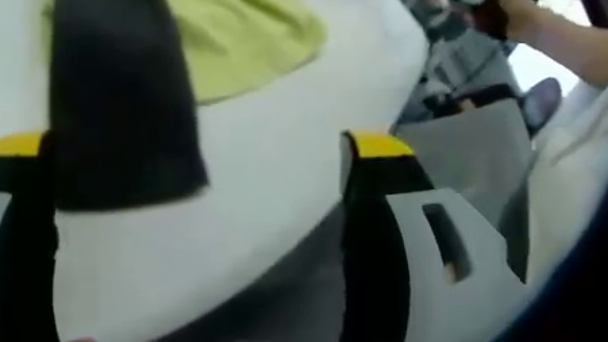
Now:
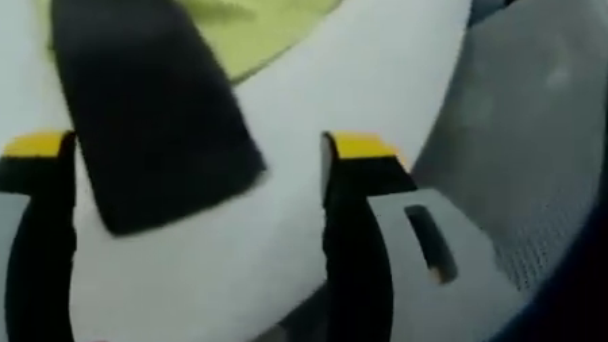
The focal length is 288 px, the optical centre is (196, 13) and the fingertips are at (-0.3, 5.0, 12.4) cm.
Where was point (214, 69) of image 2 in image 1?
[185, 87]
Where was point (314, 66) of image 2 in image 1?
[262, 113]
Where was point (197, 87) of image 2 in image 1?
[167, 97]
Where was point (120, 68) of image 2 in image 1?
[111, 60]
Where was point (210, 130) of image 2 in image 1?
[171, 139]
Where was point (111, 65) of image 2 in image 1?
[104, 54]
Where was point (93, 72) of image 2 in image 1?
[83, 56]
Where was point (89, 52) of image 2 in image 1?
[87, 34]
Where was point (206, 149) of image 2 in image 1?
[164, 154]
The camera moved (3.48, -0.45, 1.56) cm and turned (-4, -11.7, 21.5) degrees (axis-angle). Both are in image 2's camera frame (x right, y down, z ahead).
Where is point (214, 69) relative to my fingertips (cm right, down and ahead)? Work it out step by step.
In image 1: (185, 87)
Lens distortion: small
With the camera's turn undone = (185, 87) rotated by (4, 11.7, -21.5) degrees = (267, 56)
Parallax in x = 267 − 214 = 53 px
Pixels from centre = 267 − 196 = 71 px
Depth = (focal length × move right − pixels from centre × move ahead) / parallax = (288 × 3.48 − 71 × 1.56) / 53 = (1002.24 − 110.76) / 53 = 891.48 / 53 = 16.8 cm
Right of the camera = (x − centre x) × depth / focal length = (214 − 196) × 16.8 / 288 = 1.1 cm
Down from the camera = (y − centre y) × depth / focal length = (69 − 13) × 16.8 / 288 = 3.3 cm
Offset = (right, down, depth) − fingertips = (1.1, 3.3, 16.8) − (-0.3, 5.0, 12.4) = (1.4, -1.7, 4.4) cm
If I closed now, would that point be between the fingertips? no
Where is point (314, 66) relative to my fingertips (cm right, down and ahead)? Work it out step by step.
In image 1: (262, 113)
Lens distortion: small
With the camera's turn undone = (262, 113) rotated by (4, 11.7, -21.5) degrees = (356, 54)
Parallax in x = 356 − 314 = 42 px
Pixels from centre = 356 − 196 = 160 px
Depth = (focal length × move right − pixels from centre × move ahead) / parallax = (288 × 3.48 − 160 × 1.56) / 42 = (1002.24 − 249.6) / 42 = 752.64 / 42 = 17.9 cm
Right of the camera ≈ 7.9 cm
Down from the camera ≈ 3.6 cm
Offset = (right, down, depth) − fingertips = (7.9, 3.6, 17.9) − (-0.3, 5.0, 12.4) = (8.2, -1.4, 5.5) cm
If I closed now, would that point be between the fingertips? no
